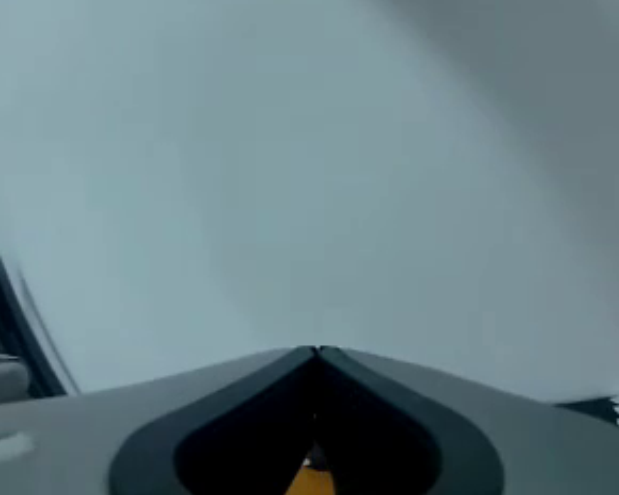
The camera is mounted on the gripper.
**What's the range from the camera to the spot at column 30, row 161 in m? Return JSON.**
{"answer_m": 0.645}

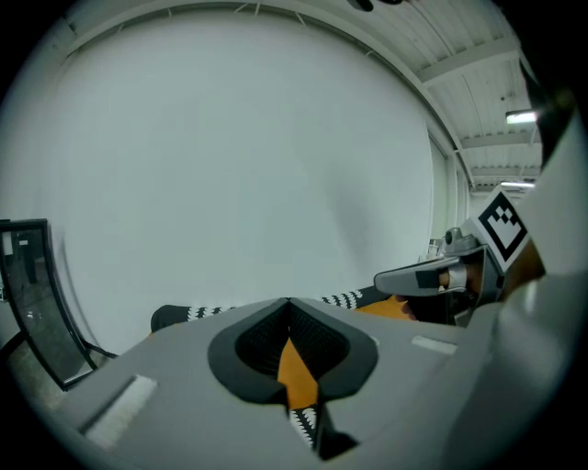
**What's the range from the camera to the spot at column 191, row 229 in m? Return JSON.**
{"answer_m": 0.469}

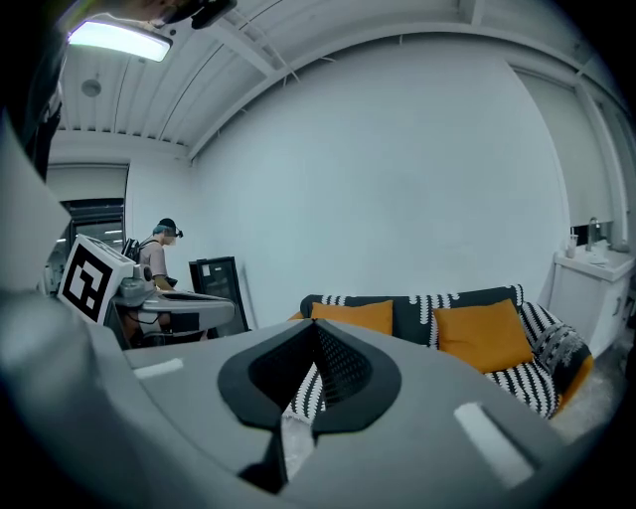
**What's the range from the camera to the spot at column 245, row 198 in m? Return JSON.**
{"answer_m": 1.396}

